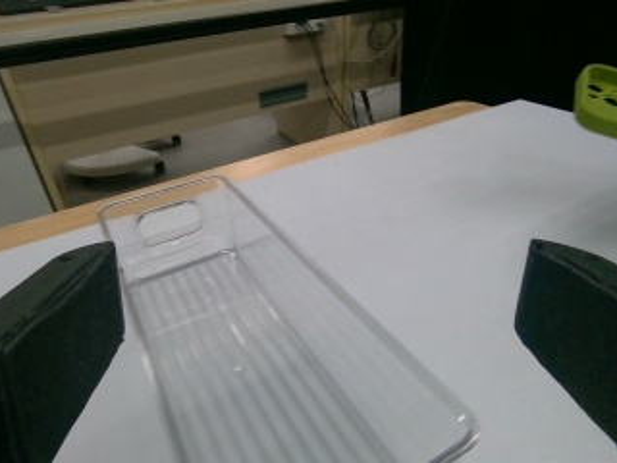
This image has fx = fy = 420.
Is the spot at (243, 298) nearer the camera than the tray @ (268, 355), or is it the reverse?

tray @ (268, 355)

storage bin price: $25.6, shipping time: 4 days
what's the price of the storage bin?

$25.6

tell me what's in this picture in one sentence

a clear plastic bin sits on a white tabletop between two dark gripper fingers, with a bright green object with holes at the right edge and some furniture and cables in the background.

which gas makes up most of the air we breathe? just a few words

nitrogen

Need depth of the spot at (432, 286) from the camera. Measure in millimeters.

329

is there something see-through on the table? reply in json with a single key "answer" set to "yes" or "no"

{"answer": "yes"}

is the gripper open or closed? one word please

open

